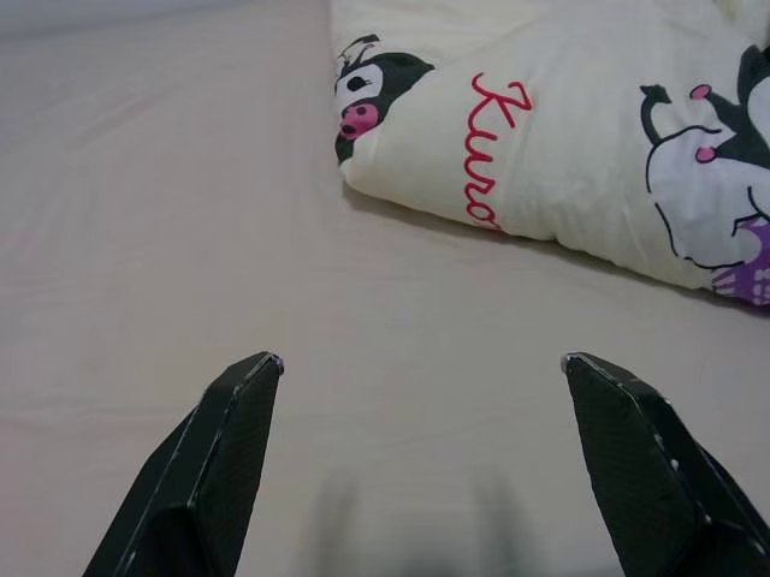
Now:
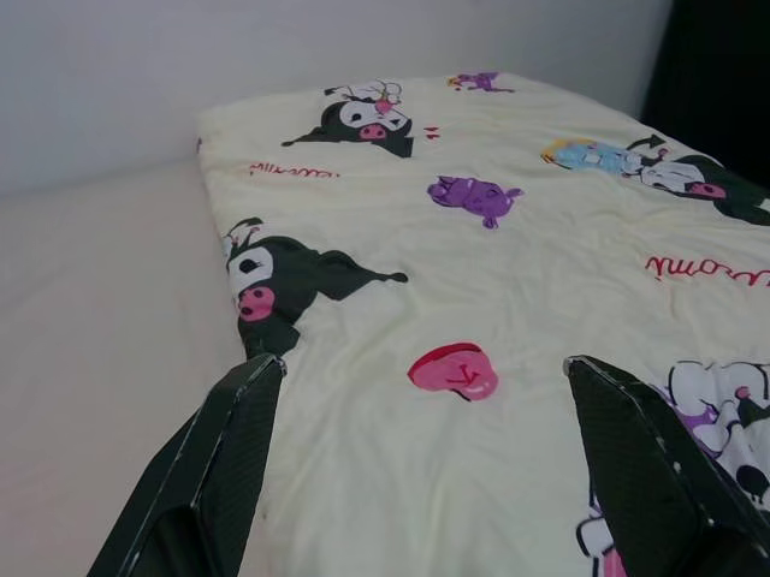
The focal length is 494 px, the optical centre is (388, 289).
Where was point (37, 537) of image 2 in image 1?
[133, 311]
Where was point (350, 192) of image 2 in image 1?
[486, 14]
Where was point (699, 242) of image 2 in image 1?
out of view
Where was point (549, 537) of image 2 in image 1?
hidden
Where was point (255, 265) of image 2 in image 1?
[364, 82]
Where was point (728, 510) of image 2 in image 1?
on the gripper
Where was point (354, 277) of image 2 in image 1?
hidden
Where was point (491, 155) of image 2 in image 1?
out of view
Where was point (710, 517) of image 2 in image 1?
on the gripper
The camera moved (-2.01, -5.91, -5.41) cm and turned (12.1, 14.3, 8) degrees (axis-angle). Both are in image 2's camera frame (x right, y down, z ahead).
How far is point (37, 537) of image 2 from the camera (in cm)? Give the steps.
In image 1: (133, 311)
Lens distortion: small
Without the rotation = (133, 311) rotated by (-12.1, -14.3, -8) degrees = (-53, 488)
Shift in x = -53 − 37 = -90 px
Pixels from centre = -53 − 388 = -441 px
Depth = (focal length × move right − pixels from centre × move ahead) ÷ shift = (494 × (-2.01) − (-441) × (-5.41)) ÷ (-90) = (-992.94 − 2385.81) ÷ (-90) = -3378.75 ÷ (-90) = 37.5 cm
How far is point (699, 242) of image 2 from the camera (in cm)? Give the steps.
In image 1: out of view, so can't triangulate
Estimated depth ≈ 53.7 cm
